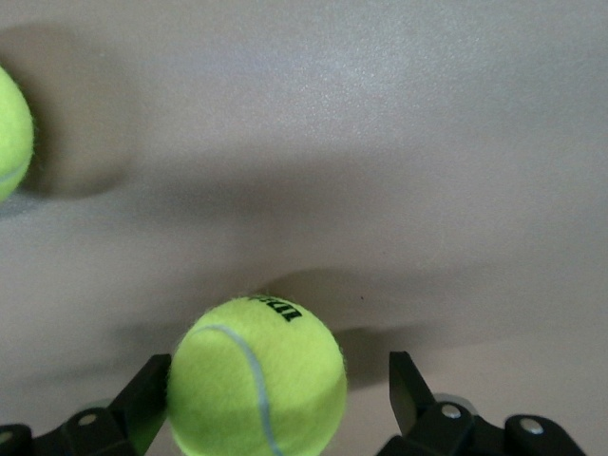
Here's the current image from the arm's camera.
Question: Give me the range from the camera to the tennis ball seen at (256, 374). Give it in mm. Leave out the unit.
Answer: 117

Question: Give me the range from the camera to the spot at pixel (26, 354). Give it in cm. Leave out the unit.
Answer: 17.3

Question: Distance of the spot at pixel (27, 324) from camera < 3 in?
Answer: Nope

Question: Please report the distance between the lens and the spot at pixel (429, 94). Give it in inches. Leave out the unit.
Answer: 5.7

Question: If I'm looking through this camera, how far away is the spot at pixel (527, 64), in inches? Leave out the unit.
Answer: 5.6

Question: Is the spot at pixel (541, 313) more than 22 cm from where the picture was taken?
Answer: Nope

